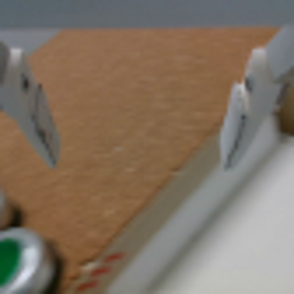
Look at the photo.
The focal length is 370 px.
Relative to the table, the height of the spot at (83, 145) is 0.0 cm.
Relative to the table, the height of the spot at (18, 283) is 3.0 cm.
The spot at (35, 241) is 3.1 cm above the table.
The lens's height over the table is 25.3 cm.
